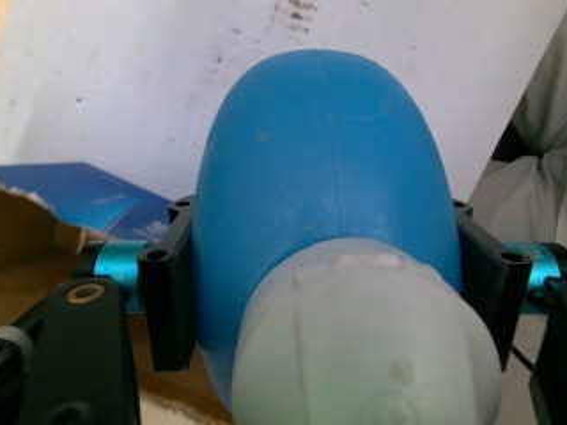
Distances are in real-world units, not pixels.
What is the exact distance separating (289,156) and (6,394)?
0.07 m

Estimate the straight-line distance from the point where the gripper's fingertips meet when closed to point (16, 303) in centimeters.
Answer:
28.9

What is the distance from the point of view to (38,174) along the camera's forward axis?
294 millimetres

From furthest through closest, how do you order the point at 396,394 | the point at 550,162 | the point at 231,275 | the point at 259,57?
the point at 550,162
the point at 259,57
the point at 231,275
the point at 396,394

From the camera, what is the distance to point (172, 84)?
1.259 ft

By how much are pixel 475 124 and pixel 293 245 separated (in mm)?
383

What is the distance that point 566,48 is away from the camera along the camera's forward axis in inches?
19.64

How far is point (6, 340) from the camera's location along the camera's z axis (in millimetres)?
69

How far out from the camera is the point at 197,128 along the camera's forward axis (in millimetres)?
392

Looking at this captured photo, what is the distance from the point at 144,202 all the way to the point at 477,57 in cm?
35.3

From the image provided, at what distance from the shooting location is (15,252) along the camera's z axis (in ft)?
1.14

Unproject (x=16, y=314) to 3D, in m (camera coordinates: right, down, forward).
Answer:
(-0.199, 0.076, 0.285)

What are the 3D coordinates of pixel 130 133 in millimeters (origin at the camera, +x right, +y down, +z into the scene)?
(-157, -81, 392)

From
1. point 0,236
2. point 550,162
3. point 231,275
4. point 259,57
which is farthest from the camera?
point 550,162

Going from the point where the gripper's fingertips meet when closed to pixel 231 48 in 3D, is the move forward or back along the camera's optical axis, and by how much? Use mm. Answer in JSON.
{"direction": "forward", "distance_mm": 264}

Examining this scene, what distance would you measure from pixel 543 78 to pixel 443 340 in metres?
0.61

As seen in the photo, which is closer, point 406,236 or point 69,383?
point 69,383

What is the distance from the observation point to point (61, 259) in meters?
0.39

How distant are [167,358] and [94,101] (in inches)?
14.65

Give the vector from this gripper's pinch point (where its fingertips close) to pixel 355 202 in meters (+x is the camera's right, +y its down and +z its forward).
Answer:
(0.006, -0.010, -0.034)

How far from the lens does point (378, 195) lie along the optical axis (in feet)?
0.27

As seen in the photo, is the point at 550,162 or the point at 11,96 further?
the point at 550,162

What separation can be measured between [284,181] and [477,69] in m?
0.38

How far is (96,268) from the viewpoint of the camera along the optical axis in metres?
0.09

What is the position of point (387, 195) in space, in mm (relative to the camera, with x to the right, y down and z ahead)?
(22, -4, 82)

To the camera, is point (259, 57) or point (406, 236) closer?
point (406, 236)

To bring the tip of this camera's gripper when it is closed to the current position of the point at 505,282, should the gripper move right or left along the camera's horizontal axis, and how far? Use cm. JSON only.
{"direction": "right", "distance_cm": 3.7}
